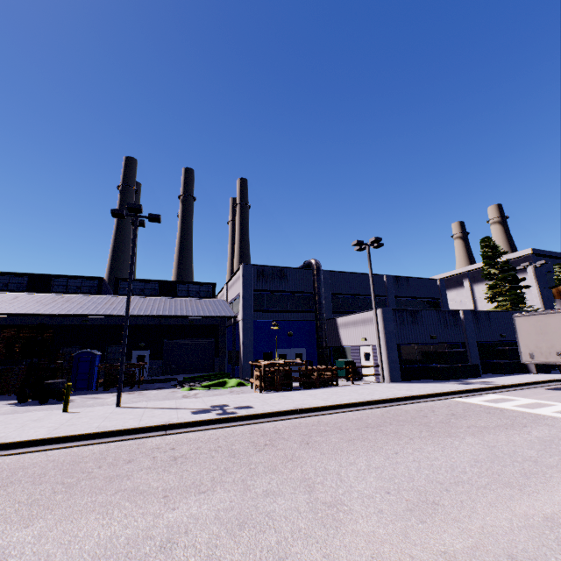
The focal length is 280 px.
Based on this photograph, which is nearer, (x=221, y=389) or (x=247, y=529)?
(x=247, y=529)

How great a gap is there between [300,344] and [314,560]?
22.2 m

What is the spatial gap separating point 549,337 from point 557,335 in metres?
0.42

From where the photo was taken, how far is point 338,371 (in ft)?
73.2

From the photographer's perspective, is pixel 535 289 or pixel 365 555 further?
pixel 535 289

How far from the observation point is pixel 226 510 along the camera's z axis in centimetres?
481

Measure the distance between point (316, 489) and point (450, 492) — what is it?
97.3 inches

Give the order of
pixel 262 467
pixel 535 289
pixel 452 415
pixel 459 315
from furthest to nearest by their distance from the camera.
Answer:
pixel 535 289 → pixel 459 315 → pixel 452 415 → pixel 262 467

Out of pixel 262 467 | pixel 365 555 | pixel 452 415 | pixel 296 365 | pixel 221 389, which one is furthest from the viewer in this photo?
pixel 221 389

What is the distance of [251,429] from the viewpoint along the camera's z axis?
975 cm

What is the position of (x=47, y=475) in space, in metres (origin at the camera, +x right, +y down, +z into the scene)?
(-5.37, 4.50, 6.47)

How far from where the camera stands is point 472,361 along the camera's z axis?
2155 centimetres

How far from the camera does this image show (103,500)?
526cm

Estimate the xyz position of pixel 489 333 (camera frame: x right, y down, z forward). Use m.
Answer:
(17.36, 4.40, 23.30)

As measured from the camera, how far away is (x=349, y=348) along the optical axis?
2344cm

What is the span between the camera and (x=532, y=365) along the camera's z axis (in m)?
21.2

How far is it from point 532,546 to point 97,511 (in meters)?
6.68

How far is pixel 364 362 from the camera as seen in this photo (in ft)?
70.4

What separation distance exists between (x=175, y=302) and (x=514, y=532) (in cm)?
2745

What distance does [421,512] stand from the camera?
457 cm

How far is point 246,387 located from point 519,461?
1620 cm

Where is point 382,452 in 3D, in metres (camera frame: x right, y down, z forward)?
(2.62, 4.41, 7.19)

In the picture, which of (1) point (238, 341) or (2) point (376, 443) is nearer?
(2) point (376, 443)
